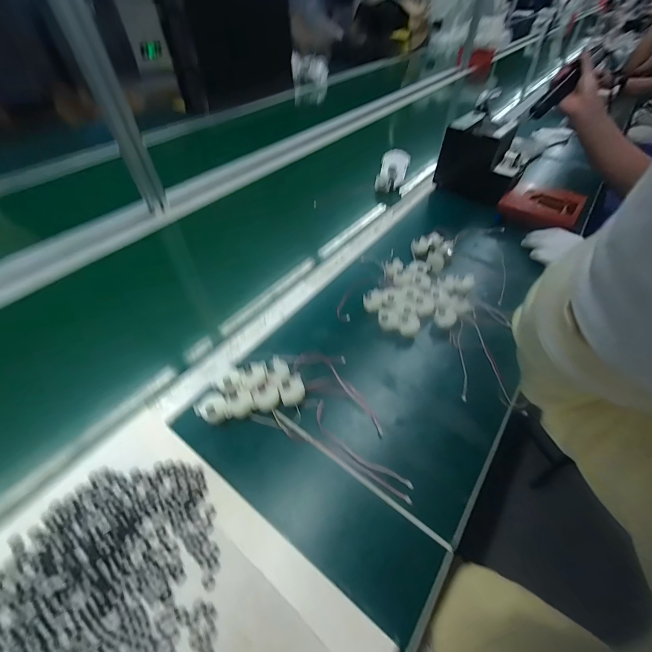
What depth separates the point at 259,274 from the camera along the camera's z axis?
37.23 inches

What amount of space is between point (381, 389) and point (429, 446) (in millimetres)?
92

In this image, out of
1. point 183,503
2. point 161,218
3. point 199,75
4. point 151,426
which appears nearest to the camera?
point 183,503

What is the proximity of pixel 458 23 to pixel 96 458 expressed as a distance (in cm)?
280.1

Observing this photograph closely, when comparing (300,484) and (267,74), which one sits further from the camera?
(267,74)

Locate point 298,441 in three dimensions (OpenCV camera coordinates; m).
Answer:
(-0.035, 0.144, 0.386)

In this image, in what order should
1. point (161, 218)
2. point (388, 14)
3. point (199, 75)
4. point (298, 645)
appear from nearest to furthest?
point (298, 645), point (161, 218), point (199, 75), point (388, 14)

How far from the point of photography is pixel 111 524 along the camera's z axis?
0.330 meters

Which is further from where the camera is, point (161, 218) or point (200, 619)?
point (161, 218)

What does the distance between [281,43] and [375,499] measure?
1.652 metres

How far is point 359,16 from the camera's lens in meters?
1.826

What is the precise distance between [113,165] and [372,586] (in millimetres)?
965

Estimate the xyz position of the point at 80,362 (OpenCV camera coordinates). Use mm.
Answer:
(-556, 82, 698)

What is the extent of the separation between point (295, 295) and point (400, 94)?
1.183m

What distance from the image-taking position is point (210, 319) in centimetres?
92.1

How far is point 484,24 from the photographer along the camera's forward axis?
4.618 ft

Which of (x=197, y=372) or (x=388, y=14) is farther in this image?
(x=388, y=14)

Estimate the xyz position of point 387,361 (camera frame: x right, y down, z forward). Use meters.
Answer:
(0.094, 0.054, 0.470)

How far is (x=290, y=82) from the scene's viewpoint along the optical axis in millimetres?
1376

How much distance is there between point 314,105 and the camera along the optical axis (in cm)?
155.2

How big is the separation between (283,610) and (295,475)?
116 mm

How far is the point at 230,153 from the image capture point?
54.97 inches

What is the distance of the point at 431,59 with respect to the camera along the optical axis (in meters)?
1.947
